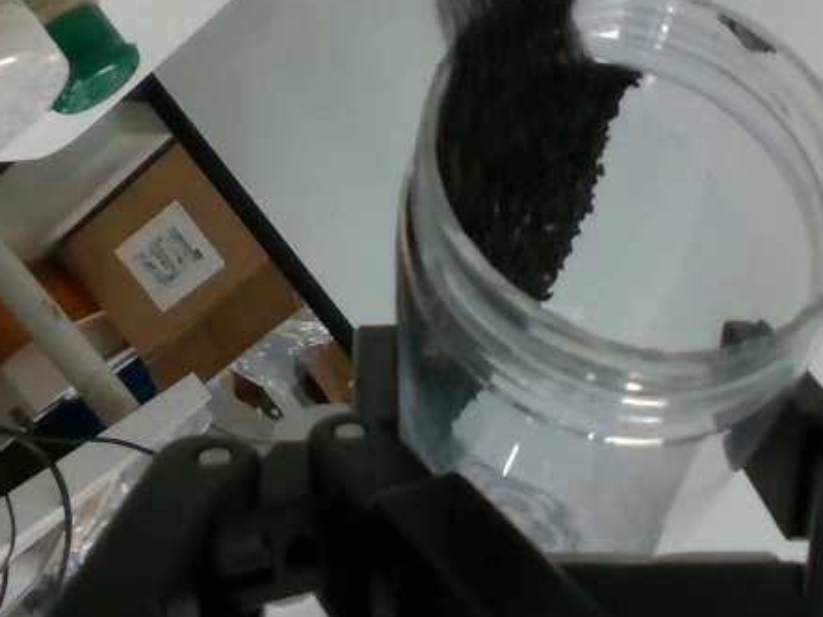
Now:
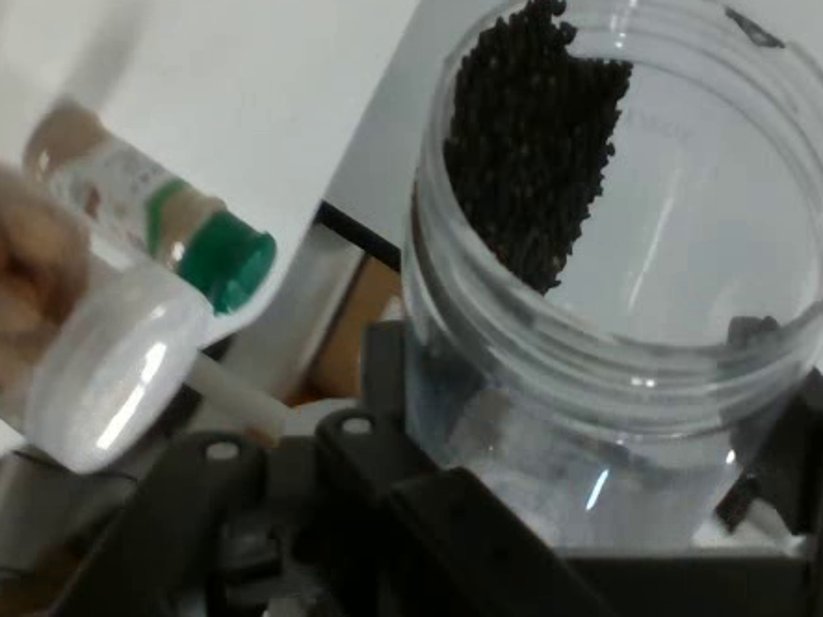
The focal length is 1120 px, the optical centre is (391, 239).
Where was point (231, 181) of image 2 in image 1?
out of view
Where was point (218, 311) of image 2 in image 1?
[57, 103]
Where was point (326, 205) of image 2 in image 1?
[153, 78]
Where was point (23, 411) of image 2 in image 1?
out of view
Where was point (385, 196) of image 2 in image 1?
[211, 96]
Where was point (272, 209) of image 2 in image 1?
hidden
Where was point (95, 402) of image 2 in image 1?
out of view
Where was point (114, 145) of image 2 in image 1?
out of view
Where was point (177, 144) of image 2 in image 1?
out of view
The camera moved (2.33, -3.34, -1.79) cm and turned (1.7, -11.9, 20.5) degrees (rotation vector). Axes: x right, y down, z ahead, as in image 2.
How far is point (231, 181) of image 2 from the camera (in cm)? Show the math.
In image 1: out of view, so can't triangulate
Depth: about 64.2 cm
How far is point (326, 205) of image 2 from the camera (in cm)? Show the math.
In image 1: (153, 78)
Lens distortion: small
Corrected for the turn = (153, 78) rotated by (-1.7, 11.9, -20.5) degrees = (351, 165)
Parallax in y = 165 - 205 = -40 px
Pixels from centre = 165 - 239 = -74 px
Depth = (focal length * move down - pixels from centre * move ahead) / parallax = (1120 * (-3.34) - (-74) * (-1.79)) / (-40) = (-3740.8 - 132.46) / (-40) = -3873.26 / (-40) = 96.8 cm
